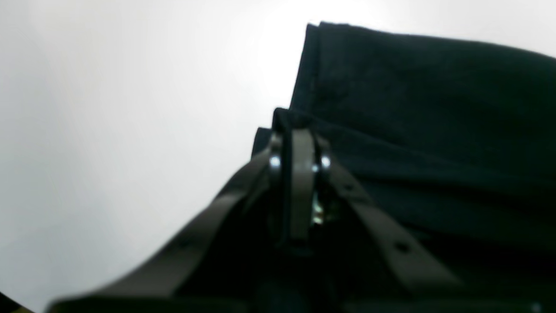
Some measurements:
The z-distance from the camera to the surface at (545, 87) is 13.6 cm.
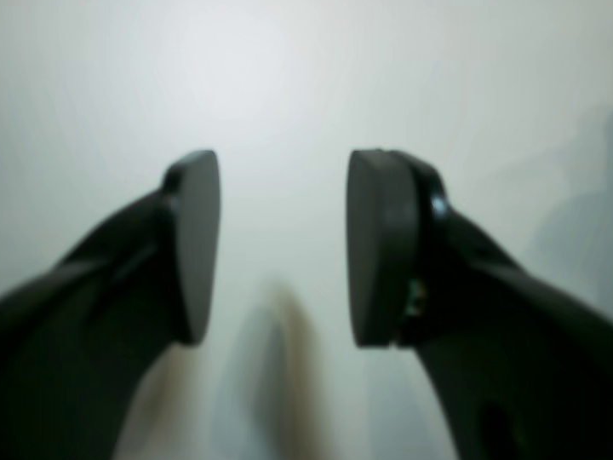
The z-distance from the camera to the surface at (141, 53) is 17.7 cm.
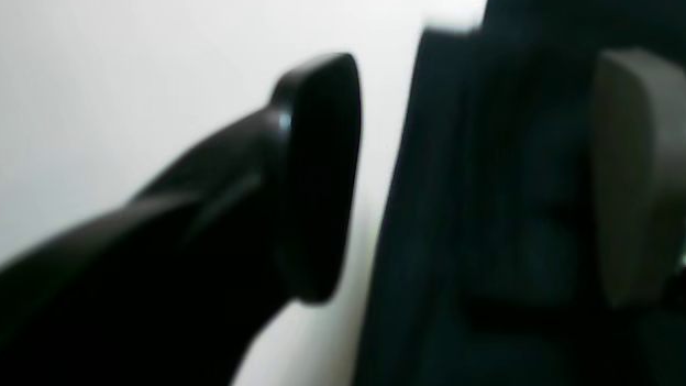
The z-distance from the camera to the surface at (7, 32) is 22.0 cm.
